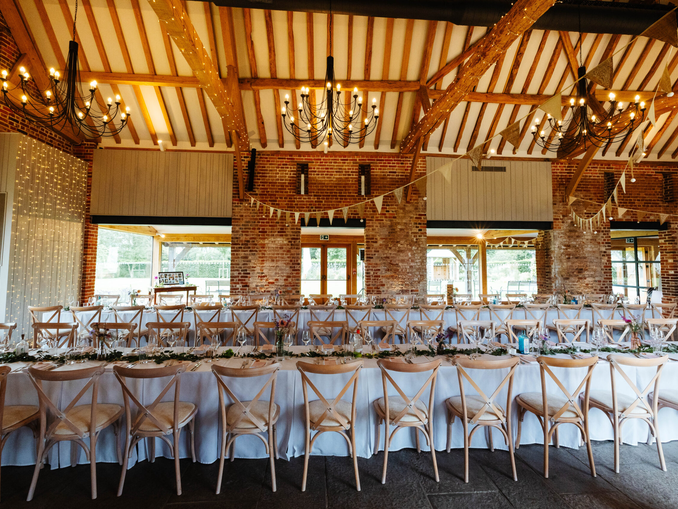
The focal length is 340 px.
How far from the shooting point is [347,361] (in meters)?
3.19

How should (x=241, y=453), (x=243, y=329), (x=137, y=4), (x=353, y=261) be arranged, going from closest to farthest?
(x=241, y=453)
(x=243, y=329)
(x=137, y=4)
(x=353, y=261)

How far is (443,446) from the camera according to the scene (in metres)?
3.15

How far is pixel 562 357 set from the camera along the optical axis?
3501 millimetres

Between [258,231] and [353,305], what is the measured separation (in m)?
3.82

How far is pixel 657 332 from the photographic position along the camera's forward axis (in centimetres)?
394

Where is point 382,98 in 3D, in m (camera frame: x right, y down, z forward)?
(1.00, -3.65, 7.89)

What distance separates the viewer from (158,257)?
11940 millimetres

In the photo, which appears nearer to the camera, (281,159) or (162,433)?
(162,433)

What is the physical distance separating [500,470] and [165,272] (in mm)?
8663

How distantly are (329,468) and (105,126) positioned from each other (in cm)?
878

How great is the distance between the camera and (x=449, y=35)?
657 centimetres

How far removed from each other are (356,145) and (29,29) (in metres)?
6.95

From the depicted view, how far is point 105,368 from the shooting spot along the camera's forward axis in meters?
2.87

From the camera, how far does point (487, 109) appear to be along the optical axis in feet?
27.1

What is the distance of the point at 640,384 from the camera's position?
3302mm

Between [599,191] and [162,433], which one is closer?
[162,433]

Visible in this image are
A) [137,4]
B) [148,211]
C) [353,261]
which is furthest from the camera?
[353,261]

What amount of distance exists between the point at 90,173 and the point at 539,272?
40.3ft

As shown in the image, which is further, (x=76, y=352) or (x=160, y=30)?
(x=160, y=30)

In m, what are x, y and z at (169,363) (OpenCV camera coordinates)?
(-1.58, 1.02, 3.10)

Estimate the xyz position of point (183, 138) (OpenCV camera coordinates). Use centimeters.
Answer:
(-397, -294, 850)

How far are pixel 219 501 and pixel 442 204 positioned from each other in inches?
321
